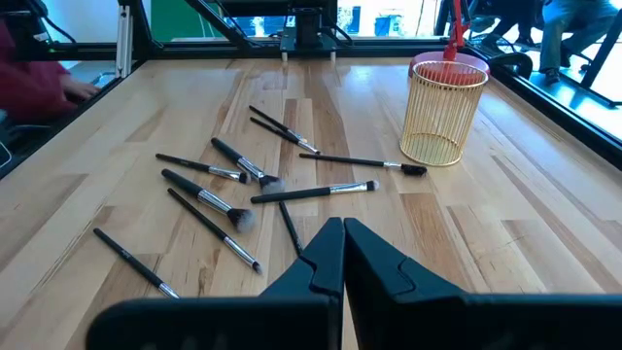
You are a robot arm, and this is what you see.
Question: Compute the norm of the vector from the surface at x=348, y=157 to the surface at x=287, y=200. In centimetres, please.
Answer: About 10.6 cm

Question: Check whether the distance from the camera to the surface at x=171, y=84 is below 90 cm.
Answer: Yes

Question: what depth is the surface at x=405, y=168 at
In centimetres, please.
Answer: About 36.3 cm

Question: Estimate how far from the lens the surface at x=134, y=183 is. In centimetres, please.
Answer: About 34.5 cm

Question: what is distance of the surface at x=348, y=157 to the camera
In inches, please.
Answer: About 15.3 in

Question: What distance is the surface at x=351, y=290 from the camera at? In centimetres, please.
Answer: About 8.9 cm

